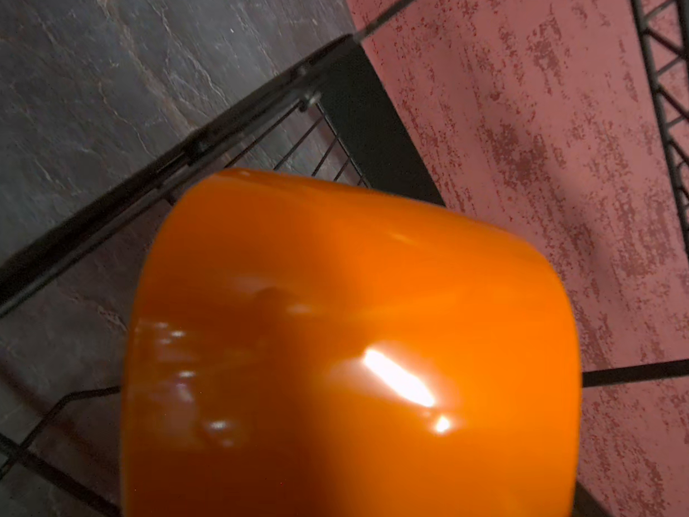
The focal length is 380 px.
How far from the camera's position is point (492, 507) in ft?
0.18

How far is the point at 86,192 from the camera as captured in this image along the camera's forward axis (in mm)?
160

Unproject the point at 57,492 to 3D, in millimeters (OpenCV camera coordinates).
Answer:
(-93, 72, 128)

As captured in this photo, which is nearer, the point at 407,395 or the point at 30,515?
the point at 407,395

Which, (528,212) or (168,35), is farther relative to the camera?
(528,212)

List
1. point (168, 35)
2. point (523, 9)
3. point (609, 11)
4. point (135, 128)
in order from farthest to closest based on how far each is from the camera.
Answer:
point (523, 9) > point (609, 11) > point (168, 35) > point (135, 128)

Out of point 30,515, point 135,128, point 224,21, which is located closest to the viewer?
point 30,515

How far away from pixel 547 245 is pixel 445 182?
0.438 ft

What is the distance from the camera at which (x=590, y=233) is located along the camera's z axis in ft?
1.26

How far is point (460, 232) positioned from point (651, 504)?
55.6 centimetres

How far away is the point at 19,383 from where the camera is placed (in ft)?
0.42

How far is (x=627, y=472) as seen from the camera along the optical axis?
42.6 centimetres

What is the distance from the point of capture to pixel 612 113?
35.1cm

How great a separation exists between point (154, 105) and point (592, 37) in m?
0.38

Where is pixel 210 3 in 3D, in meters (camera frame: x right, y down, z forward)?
(-0.088, -0.158, 0.251)

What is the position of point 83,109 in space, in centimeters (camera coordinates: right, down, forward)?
(-11.3, -6.1, 16.8)

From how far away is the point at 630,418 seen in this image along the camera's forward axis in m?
0.41

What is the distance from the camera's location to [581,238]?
1.282ft

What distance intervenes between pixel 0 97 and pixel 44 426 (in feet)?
0.37

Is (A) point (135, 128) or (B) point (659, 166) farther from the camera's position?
(B) point (659, 166)

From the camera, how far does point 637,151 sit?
1.141 ft

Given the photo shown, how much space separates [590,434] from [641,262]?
205 millimetres

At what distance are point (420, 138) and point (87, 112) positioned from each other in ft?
1.19
